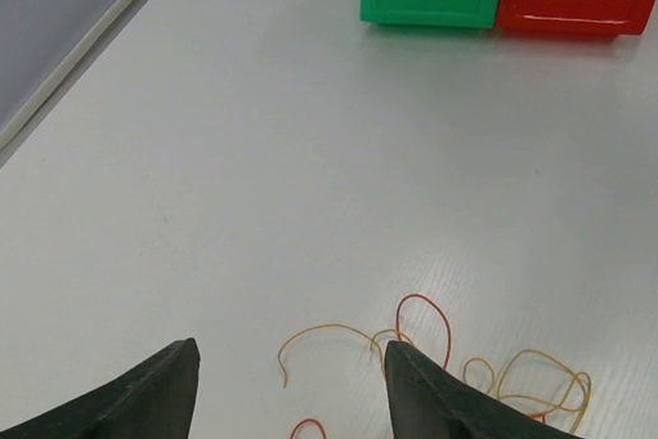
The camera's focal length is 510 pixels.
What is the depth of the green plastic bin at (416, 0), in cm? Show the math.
Actual span ≈ 11.9 cm
Opposite edges: (361, 3), (497, 3)
Span in the image = 497 - 361 = 136 px
Depth = focal length × actual span / span in the image = 510 × 11.9 / 136 = 44.6 cm
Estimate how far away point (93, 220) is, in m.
0.446
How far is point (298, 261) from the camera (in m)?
0.401
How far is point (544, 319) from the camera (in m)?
0.355
